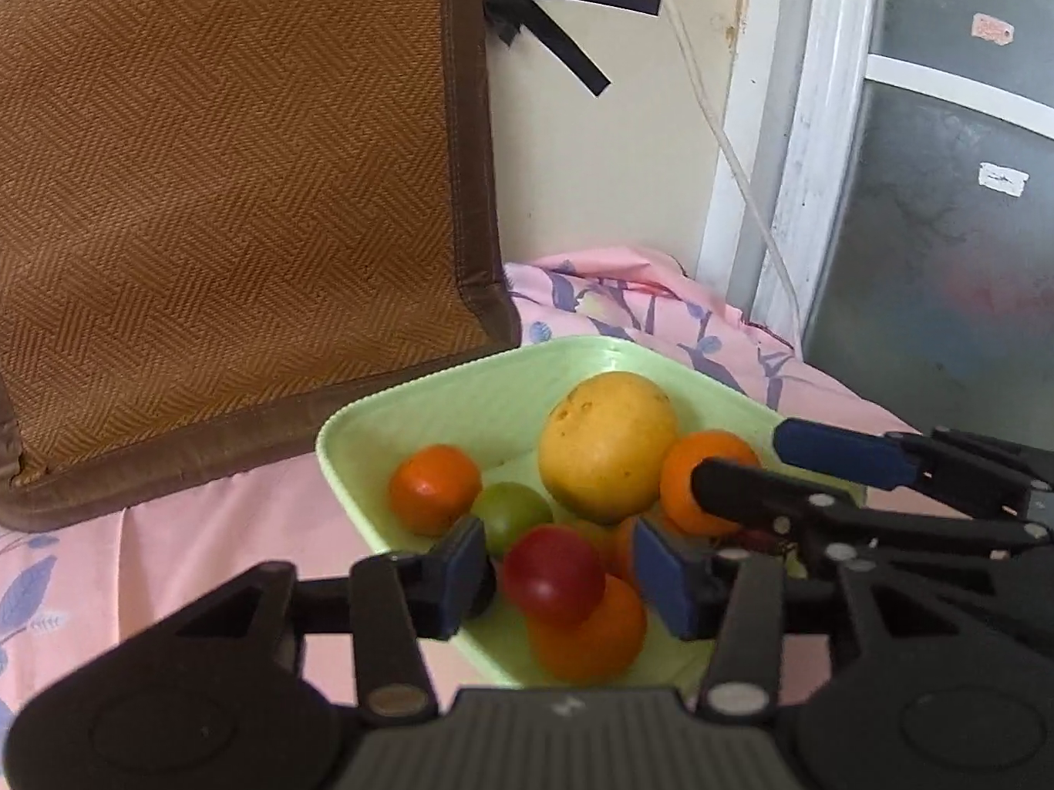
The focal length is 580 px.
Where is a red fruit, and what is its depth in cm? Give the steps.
Location: (550, 572)
Edge pixels: (522, 612), (587, 542)
Size in pixels = √((587 − 522)² + (612 − 542)²) = 96 px
Physical size ≈ 2.8 cm
Depth = focal length × physical size / size in pixels = 580 × 2.8 / 96 = 16.9 cm
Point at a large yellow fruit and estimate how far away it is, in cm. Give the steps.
Location: (606, 440)
Edge pixels: (582, 516), (631, 373)
Size in pixels = √((631 − 582)² + (516 − 373)²) = 151 px
Physical size ≈ 6.2 cm
Depth = focal length × physical size / size in pixels = 580 × 6.2 / 151 = 23.8 cm
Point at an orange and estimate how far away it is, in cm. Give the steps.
Location: (435, 485)
Edge pixels: (400, 519), (468, 456)
Size in pixels = √((468 − 400)² + (519 − 456)²) = 93 px
Physical size ≈ 3.8 cm
Depth = focal length × physical size / size in pixels = 580 × 3.8 / 93 = 23.7 cm
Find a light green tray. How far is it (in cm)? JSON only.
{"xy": [490, 408], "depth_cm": 27.6}
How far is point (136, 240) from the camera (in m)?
0.250
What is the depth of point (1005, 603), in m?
0.087
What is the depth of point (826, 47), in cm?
39.5
